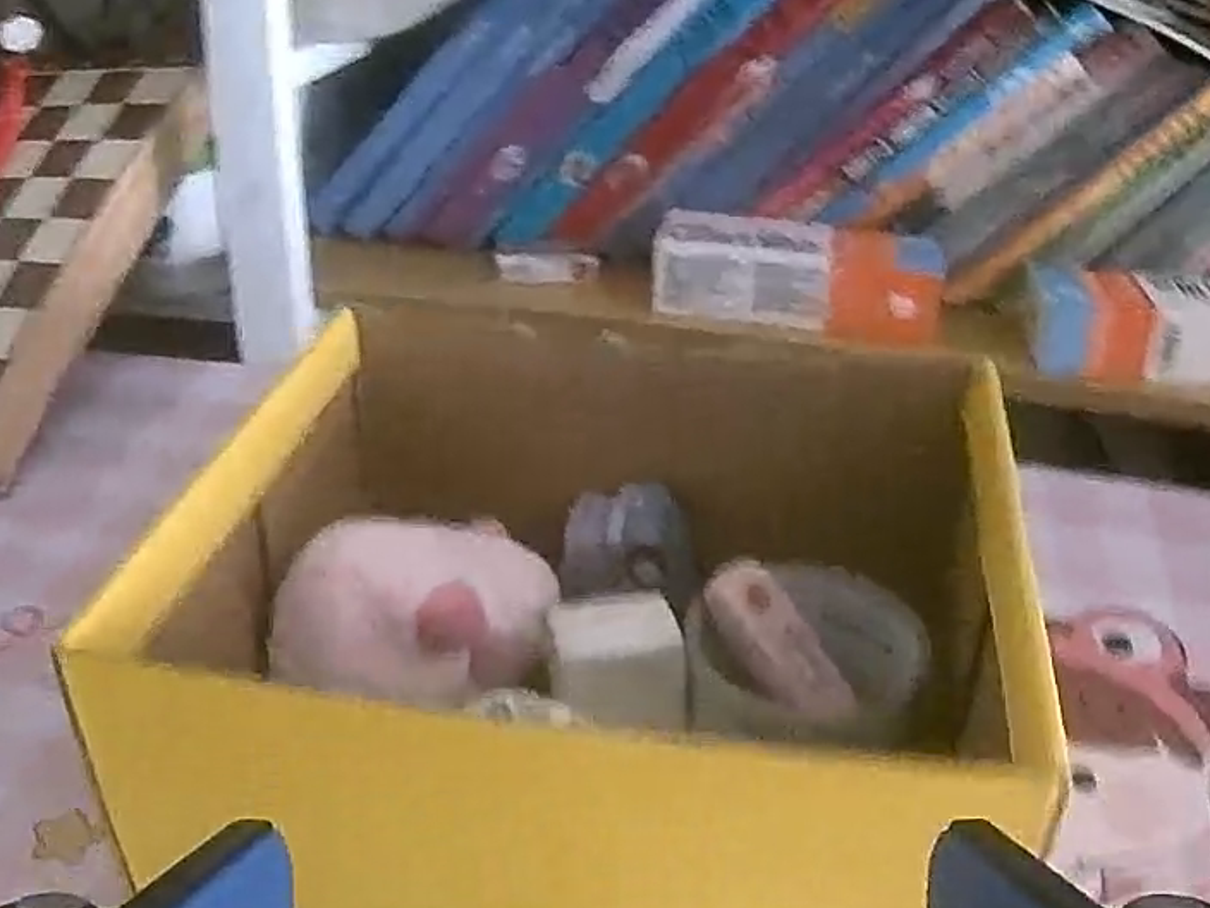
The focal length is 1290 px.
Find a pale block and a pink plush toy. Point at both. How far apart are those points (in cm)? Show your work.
Pale block: pixel (619, 657), depth ~ 39.9 cm
Pink plush toy: pixel (404, 606), depth ~ 38.4 cm
Offset in the image plane ~ 6.7 cm
Depth offset = 39.9 - 38.4 = 1.5 cm
Total distance = sqrt(offset in the image plane**2 + depth offset**2) = sqrt(6.7**2 + 1.5**2) = 6.9 cm
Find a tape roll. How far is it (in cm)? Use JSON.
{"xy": [812, 657], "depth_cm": 41.7}
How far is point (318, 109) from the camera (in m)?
0.695
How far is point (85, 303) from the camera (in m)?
0.604
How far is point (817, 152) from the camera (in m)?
0.640
